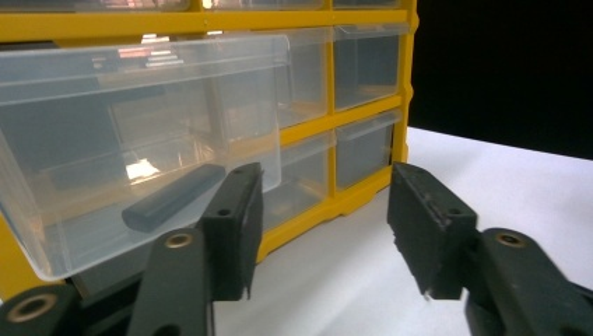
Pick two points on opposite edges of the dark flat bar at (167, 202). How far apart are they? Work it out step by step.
Physical size ≈ 5.0 cm
Opposite edges: (127, 226), (222, 172)
Apparent size = sqrt((222 - 127)^2 + (226 - 172)^2) = 109 px
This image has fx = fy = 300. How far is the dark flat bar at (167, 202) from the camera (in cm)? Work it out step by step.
Distance = focal length * physical size / apparent size = 300 * 5.0 / 109 = 13.8 cm
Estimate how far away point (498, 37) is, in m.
0.805
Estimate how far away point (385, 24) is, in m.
0.313
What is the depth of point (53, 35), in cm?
14.9
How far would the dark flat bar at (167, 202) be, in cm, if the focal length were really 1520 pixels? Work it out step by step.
Distance = focal length * physical size / apparent size = 1520 * 5.0 / 109 = 69.7 cm
